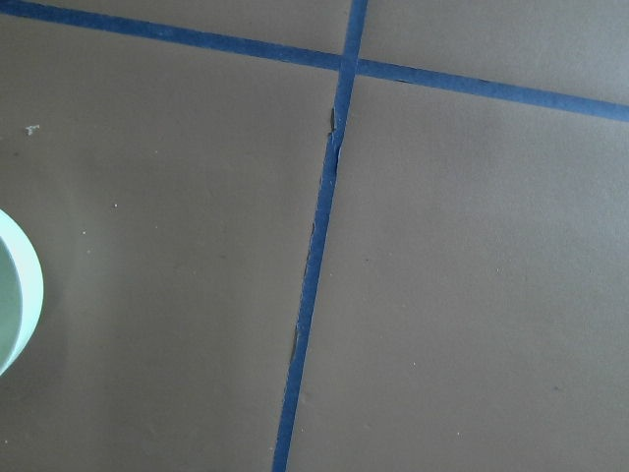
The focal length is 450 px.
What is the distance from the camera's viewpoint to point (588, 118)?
0.976ft

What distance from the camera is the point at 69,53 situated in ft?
0.95

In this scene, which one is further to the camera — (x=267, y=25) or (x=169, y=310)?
(x=169, y=310)

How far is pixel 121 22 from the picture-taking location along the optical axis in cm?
28.8

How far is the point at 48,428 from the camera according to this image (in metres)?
0.32

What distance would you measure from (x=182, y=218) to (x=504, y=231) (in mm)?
217

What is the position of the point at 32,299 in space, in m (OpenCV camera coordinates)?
(-0.166, 0.038, 0.267)

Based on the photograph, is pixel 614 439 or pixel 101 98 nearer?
pixel 101 98

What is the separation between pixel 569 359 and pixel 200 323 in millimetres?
258

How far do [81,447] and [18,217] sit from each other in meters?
0.17

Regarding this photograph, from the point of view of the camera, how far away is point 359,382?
12.56 inches

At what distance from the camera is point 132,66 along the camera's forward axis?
292mm

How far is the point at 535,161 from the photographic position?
0.30m

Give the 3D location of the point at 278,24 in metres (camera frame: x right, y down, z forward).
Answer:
(-0.024, -0.134, 0.289)

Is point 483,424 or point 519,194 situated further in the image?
point 483,424

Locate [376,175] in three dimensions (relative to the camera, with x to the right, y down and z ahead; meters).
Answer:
(0.041, -0.039, 0.301)

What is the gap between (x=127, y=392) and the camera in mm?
319

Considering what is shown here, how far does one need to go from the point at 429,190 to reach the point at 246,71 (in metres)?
0.14

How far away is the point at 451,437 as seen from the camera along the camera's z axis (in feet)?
1.06

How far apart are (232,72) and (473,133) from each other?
0.16 metres

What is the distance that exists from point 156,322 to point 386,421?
17.6cm
